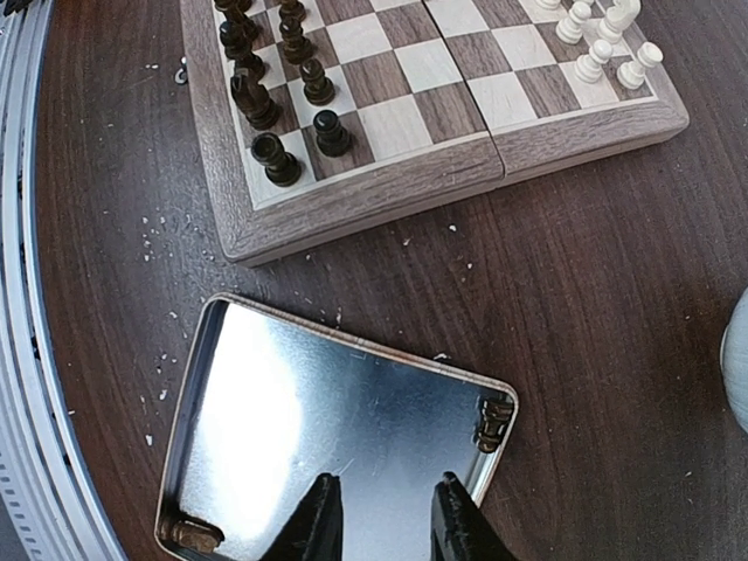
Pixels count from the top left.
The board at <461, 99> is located 17.6 centimeters from the end effector's fingertips.
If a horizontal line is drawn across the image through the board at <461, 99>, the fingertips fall below it.
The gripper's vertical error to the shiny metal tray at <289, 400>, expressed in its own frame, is 5.1 centimeters down.
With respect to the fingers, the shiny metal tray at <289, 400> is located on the left.
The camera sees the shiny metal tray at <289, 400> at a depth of 19.7 centimeters.
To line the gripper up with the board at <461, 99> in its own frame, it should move 3.9 centimeters right and 9.5 centimeters up.
